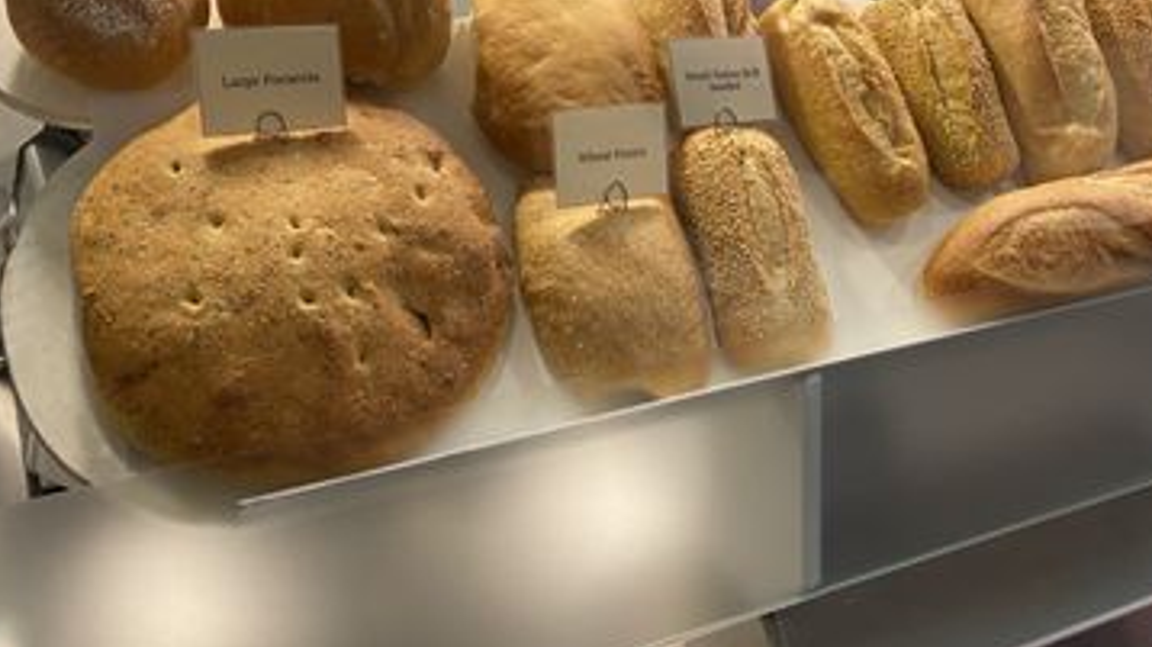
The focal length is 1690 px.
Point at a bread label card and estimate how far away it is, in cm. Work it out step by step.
Location: (268, 82)
Edge pixels: (201, 78), (342, 85)
Apparent size = √((342 - 201)² + (85 - 78)²) = 141 px
Real size ≈ 8.6 cm
Depth = focal length × real size / apparent size = 1690 × 8.6 / 141 = 103.1 cm
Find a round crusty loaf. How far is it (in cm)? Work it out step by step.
Location: (288, 294)
Edge pixels: (82, 307), (510, 278)
Apparent size = √((510 - 82)² + (307 - 278)²) = 429 px
Real size ≈ 25.3 cm
Depth = focal length × real size / apparent size = 1690 × 25.3 / 429 = 99.7 cm
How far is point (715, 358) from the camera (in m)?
1.114
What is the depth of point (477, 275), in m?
1.052
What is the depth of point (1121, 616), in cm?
114.9
